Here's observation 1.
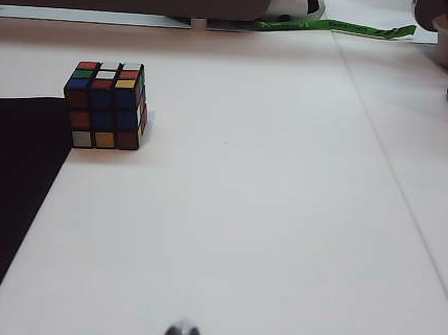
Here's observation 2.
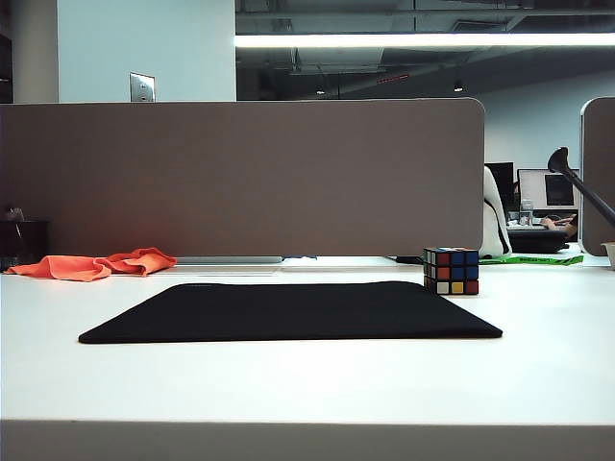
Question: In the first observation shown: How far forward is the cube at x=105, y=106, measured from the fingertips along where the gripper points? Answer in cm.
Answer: About 28.4 cm along the axis.

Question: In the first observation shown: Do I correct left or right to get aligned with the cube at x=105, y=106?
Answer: Left for the cube at x=105, y=106.

